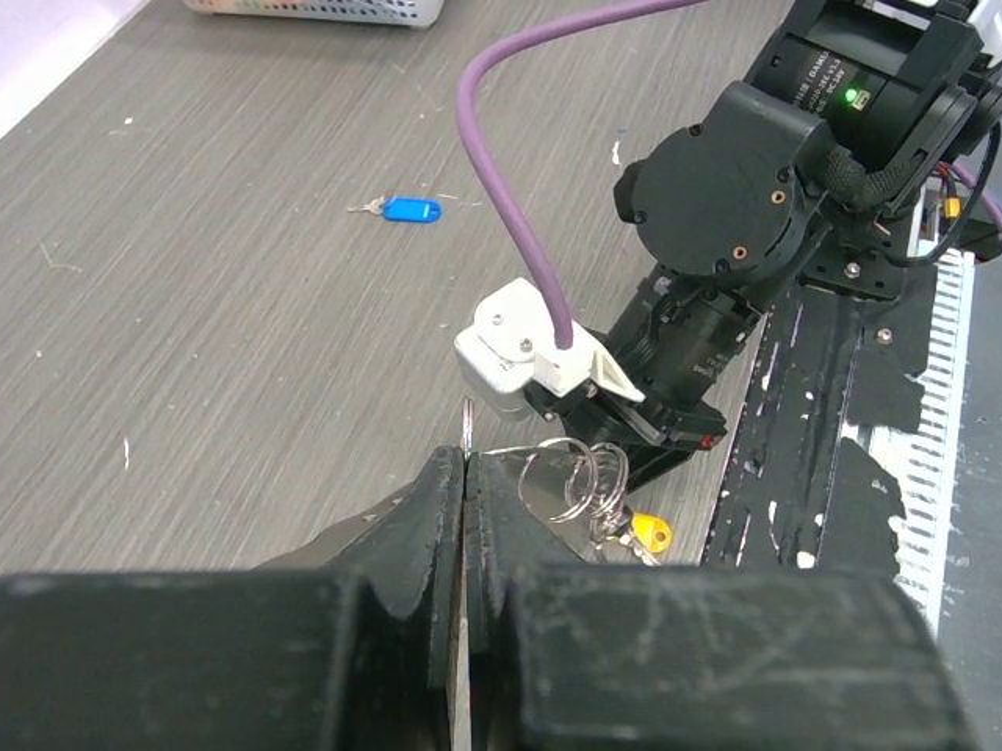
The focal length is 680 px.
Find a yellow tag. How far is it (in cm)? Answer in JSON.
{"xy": [650, 528], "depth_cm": 41.0}
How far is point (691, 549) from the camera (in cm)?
40.3
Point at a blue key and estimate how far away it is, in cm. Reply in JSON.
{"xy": [406, 210], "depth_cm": 55.6}
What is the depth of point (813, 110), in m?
0.282
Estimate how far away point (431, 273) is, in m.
0.523
